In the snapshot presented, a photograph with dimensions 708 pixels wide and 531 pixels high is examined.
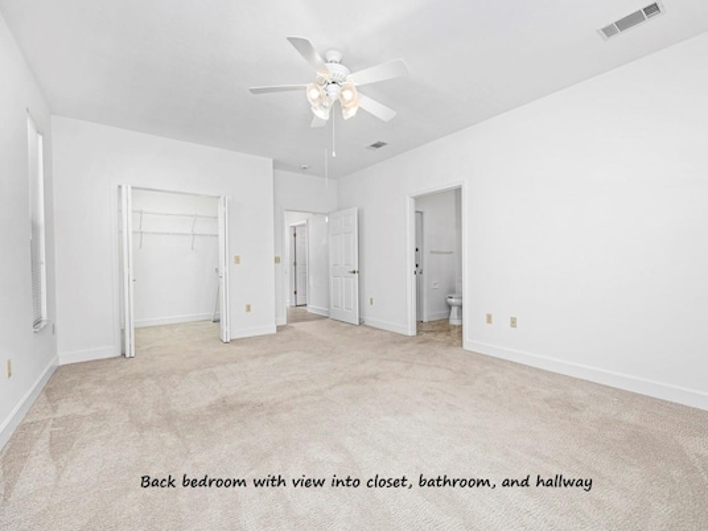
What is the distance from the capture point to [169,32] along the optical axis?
246 centimetres

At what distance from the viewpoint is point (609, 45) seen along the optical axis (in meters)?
2.51

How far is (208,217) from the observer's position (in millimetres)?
6685

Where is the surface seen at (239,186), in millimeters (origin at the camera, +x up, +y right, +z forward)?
(1140, -1639, 5142)

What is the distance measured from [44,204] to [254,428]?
3.18m

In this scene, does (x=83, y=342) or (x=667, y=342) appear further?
(x=83, y=342)

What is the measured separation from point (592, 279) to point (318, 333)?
11.8 ft

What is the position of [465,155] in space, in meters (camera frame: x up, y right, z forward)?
(1.33, 1.36, 4.15)

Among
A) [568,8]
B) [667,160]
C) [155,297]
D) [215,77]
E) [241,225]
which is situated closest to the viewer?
[568,8]

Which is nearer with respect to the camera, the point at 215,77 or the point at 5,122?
the point at 5,122

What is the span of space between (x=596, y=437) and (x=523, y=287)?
175cm

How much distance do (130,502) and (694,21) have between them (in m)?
4.34

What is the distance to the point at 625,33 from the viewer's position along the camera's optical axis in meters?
2.37

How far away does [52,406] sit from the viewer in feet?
9.07

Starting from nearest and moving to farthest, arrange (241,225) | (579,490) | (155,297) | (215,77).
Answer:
1. (579,490)
2. (215,77)
3. (241,225)
4. (155,297)

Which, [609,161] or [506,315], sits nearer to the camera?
[609,161]

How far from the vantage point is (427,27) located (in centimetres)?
234

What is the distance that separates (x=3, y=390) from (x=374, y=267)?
4313 millimetres

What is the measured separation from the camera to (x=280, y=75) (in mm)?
2974

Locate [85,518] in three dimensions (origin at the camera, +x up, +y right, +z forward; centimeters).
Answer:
(-107, -113, 154)

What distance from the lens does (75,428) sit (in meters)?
2.38

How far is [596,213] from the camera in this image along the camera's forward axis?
3.00 meters

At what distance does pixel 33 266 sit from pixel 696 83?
5610 mm
